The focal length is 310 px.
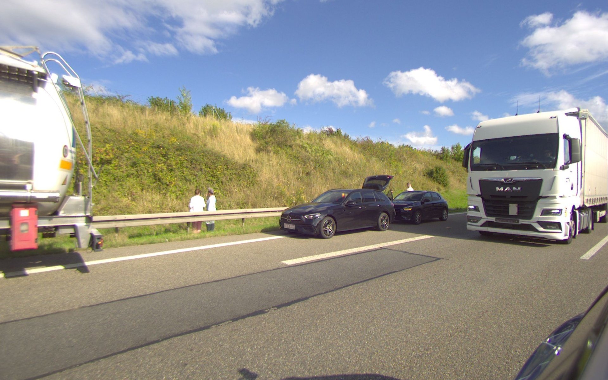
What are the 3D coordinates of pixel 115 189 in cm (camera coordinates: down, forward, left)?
(10, 1211, 712)

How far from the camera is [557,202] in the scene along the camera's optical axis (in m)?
8.25

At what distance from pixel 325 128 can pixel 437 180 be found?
1471 centimetres

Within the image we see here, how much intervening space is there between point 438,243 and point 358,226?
2508 millimetres

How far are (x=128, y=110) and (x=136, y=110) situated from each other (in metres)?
1.81

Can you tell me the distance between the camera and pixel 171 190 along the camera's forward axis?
523 inches

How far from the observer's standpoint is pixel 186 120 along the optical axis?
21819mm

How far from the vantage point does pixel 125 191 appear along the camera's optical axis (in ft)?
40.2

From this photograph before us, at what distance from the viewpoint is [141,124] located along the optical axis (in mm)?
18113

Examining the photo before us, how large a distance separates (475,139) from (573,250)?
153 inches

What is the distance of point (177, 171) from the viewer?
1376cm

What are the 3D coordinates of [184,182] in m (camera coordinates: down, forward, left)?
(-0.16, 13.83, 5.08)

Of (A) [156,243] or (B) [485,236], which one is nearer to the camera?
(A) [156,243]

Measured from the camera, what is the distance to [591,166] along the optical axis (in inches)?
403

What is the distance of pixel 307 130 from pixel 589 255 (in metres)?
25.3

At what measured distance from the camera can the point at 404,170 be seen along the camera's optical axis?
3212 centimetres

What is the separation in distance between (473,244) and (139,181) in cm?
1230

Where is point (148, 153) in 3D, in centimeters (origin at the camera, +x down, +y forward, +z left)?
(-141, 1416, 679)

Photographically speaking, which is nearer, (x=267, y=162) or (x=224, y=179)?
(x=224, y=179)

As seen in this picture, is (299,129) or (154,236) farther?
(299,129)

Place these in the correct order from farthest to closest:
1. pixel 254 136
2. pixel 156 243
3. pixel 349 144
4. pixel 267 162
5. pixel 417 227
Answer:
pixel 349 144
pixel 254 136
pixel 267 162
pixel 417 227
pixel 156 243

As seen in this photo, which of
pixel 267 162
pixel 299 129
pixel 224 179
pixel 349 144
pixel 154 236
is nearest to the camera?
pixel 154 236

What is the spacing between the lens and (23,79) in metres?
4.82
